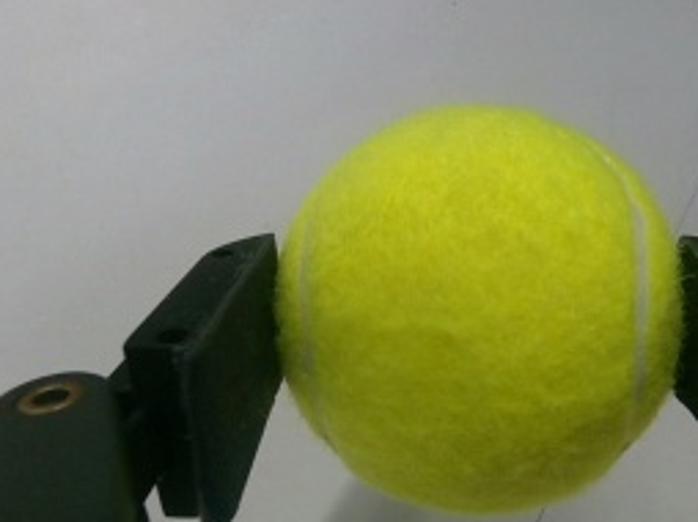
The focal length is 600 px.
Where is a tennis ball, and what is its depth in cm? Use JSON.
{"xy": [479, 303], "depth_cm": 7.9}
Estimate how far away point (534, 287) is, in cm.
7.8
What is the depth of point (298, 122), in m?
0.241
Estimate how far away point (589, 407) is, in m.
0.084
